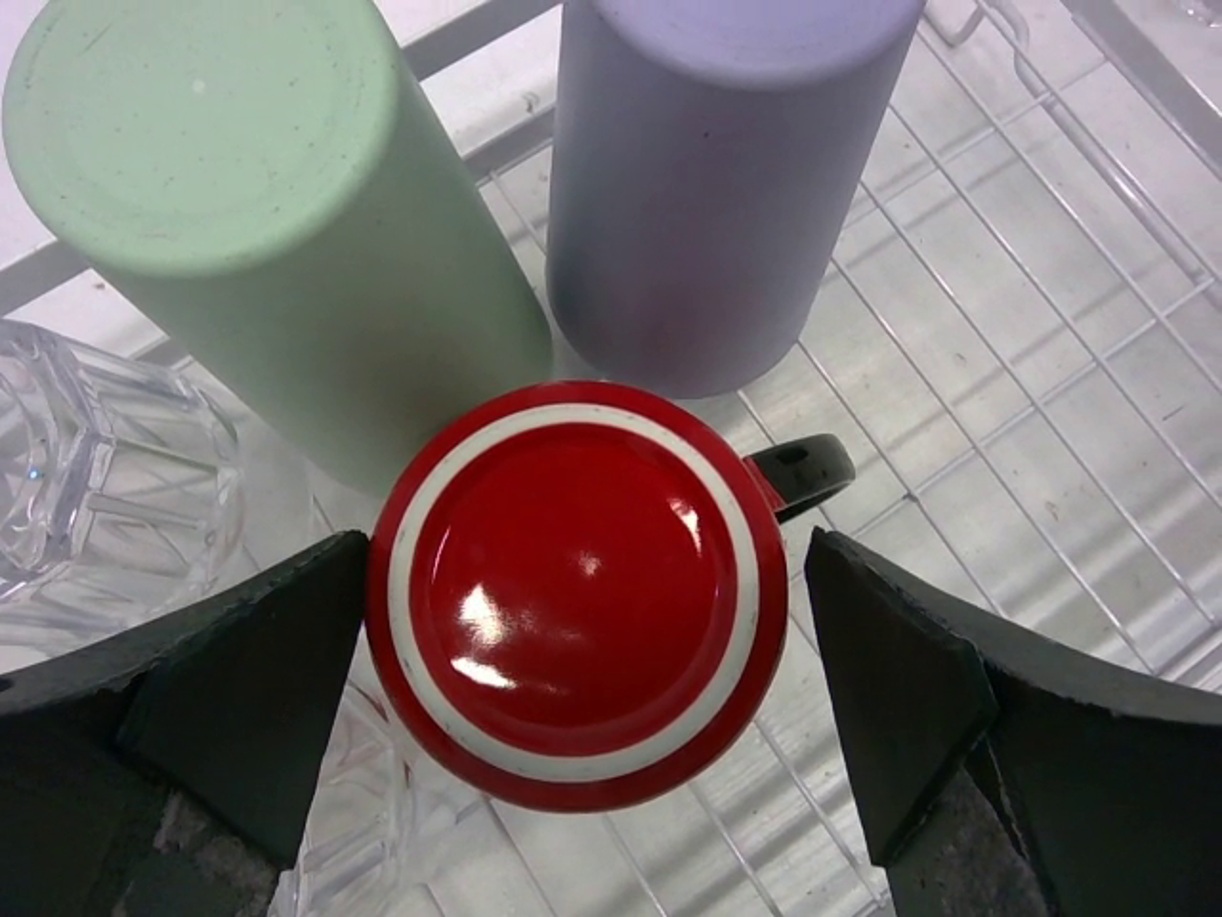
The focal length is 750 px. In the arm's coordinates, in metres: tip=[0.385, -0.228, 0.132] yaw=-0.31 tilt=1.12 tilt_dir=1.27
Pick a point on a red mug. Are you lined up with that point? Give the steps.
Red mug: pixel (577, 595)
Spot straight below the gripper: (581, 587)
Error right in the picture ≈ 0.000 m
Error up in the picture ≈ -0.002 m
Picture right, in the arm's axes = (cos(yaw), sin(yaw)) = (cos(-0.31), sin(-0.31)) = (0.952, -0.305)
Picture up, in the arm's axes = (-sin(yaw), cos(yaw)) = (0.305, 0.952)
Move = error right · picture right + error up · picture up = 0.000 · (0.952, -0.305) + (-0.002) · (0.305, 0.952) = (-0.001, -0.002) m
New position = tip + move = (0.385, -0.228) + (-0.001, -0.002) = (0.384, -0.230) m
Distance to move = √((-0.001)² + (-0.002)²) = 0.002 m
Lined up (within 0.02 m)? 0.002 < 0.02, so yes
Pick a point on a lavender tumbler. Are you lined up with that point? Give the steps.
Lavender tumbler: pixel (726, 191)
Spot straight below the gripper: (581, 587)
Error right in the picture ≈ 0.027 m
Error up in the picture ≈ 0.071 m
Picture right, in the arm's axes = (cos(yaw), sin(yaw)) = (cos(-0.31), sin(-0.31)) = (0.952, -0.305)
Picture up, in the arm's axes = (-sin(yaw), cos(yaw)) = (0.305, 0.952)
Move = error right · picture right + error up · picture up = 0.027 · (0.952, -0.305) + 0.071 · (0.305, 0.952) = (0.047, 0.059) m
New position = tip + move = (0.385, -0.228) + (0.047, 0.059) = (0.432, -0.169) m
Distance to move = √(0.047² + 0.059²) = 0.075 m
Lined up (within 0.02 m)? 0.075 ≥ 0.02, so no
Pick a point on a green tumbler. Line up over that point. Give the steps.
Green tumbler: pixel (251, 213)
Spot straight below the gripper: (581, 587)
Error right in the picture ≈ -0.046 m
Error up in the picture ≈ 0.047 m
Picture right, in the arm's axes = (cos(yaw), sin(yaw)) = (cos(-0.31), sin(-0.31)) = (0.952, -0.305)
Picture up, in the arm's axes = (-sin(yaw), cos(yaw)) = (0.305, 0.952)
Move = error right · picture right + error up · picture up = -0.046 · (0.952, -0.305) + 0.047 · (0.305, 0.952) = (-0.029, 0.059) m
New position = tip + move = (0.385, -0.228) + (-0.029, 0.059) = (0.356, -0.169) m
Distance to move = √((-0.029)² + 0.059²) = 0.066 m
Lined up already (within 0.02 m)? 0.066 ≥ 0.02, so no
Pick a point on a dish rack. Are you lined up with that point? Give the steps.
Dish rack: pixel (993, 440)
Spot straight below the gripper: (581, 587)
Error right in the picture ≈ 0.147 m
Error up in the picture ≈ 0.069 m
Picture right, in the arm's axes = (cos(yaw), sin(yaw)) = (cos(-0.31), sin(-0.31)) = (0.952, -0.305)
Picture up, in the arm's axes = (-sin(yaw), cos(yaw)) = (0.305, 0.952)
Move = error right · picture right + error up · picture up = 0.147 · (0.952, -0.305) + 0.069 · (0.305, 0.952) = (0.161, 0.021) m
New position = tip + move = (0.385, -0.228) + (0.161, 0.021) = (0.546, -0.207) m
Distance to move = √(0.161² + 0.021²) = 0.162 m
Lined up (within 0.02 m)? 0.162 ≥ 0.02, so no
